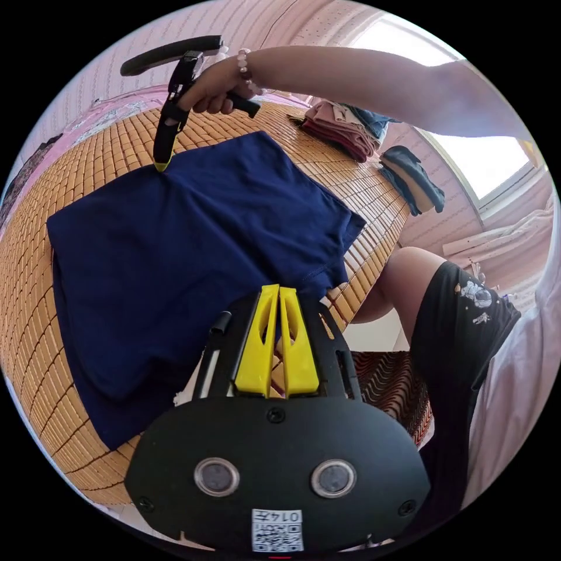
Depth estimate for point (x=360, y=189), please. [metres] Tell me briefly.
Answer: The distance between the lens and point (x=360, y=189) is 0.35 metres.
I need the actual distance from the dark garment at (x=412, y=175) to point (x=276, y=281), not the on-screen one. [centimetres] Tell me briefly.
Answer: The distance separating the dark garment at (x=412, y=175) and point (x=276, y=281) is roughly 69 centimetres.
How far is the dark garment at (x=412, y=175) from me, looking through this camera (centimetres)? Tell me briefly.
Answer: The distance from the camera to the dark garment at (x=412, y=175) is 42 centimetres.
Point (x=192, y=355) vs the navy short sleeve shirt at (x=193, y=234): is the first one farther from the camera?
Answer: No
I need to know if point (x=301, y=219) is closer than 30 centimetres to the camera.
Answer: Yes
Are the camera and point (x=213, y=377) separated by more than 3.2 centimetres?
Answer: Yes
